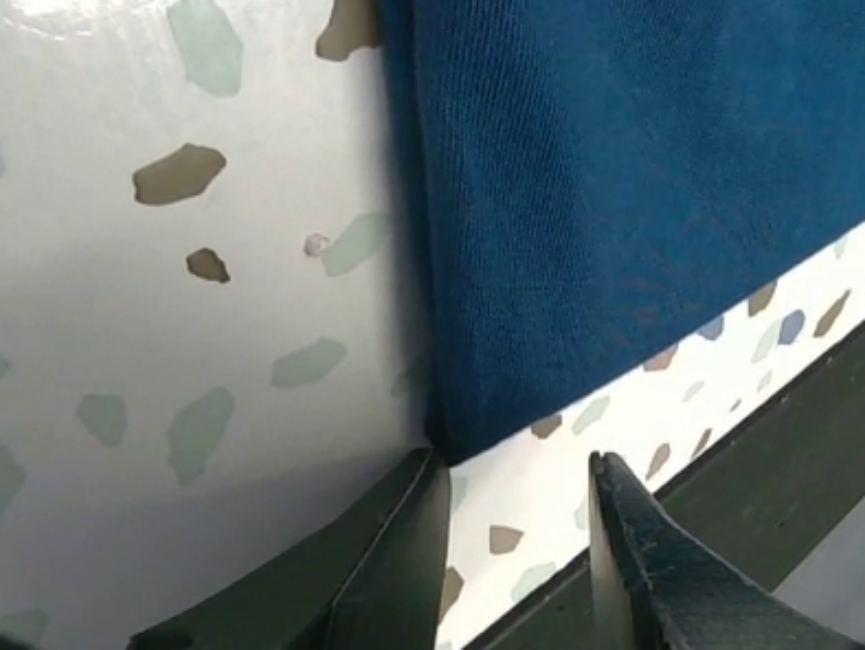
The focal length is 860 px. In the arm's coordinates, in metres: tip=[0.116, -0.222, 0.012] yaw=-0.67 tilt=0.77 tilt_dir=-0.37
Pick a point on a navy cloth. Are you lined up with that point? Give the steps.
Navy cloth: pixel (694, 20)
Going straight down, the gripper lands at: (502, 455)
Offset right in the picture ≈ 0.040 m
Offset up in the picture ≈ 0.067 m
Picture right, in the arm's axes = (cos(yaw), sin(yaw)) = (cos(-0.67), sin(-0.67)) = (0.784, -0.621)
Picture up, in the arm's axes = (-sin(yaw), cos(yaw)) = (0.621, 0.784)
Move = offset right × picture right + offset up × picture up = 0.040 × (0.784, -0.621) + 0.067 × (0.621, 0.784) = (0.073, 0.028) m
Goal = tip + move = (0.116, -0.222) + (0.073, 0.028) = (0.189, -0.194) m
Distance to move = √(0.073² + 0.028²) = 0.078 m
Lined up (within 0.02 m)? 0.078 ≥ 0.02, so no
